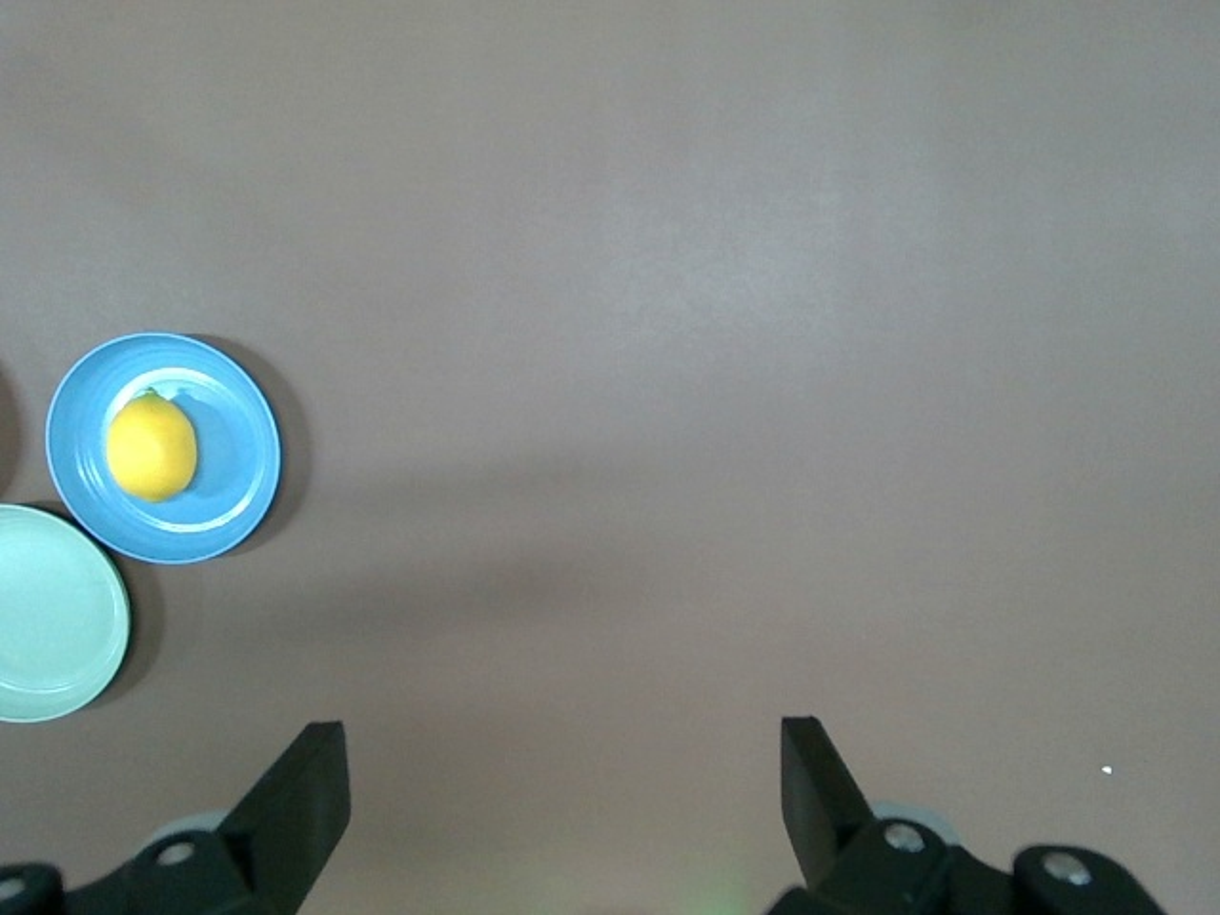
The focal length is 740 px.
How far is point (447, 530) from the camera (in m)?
0.65
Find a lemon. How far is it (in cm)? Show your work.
Position in the image: (151, 445)
Endpoints: (117, 414), (188, 486)
Span in pixels = √((188 − 117)² + (486 − 414)²) = 101 px
True span ≈ 7.6 cm
Distance from the camera = focal length × true span / span in pixels = 740 × 7.6 / 101 = 55.7 cm
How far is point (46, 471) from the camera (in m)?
0.65
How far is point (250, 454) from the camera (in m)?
0.63
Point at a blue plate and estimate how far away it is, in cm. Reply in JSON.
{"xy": [233, 481], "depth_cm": 63.5}
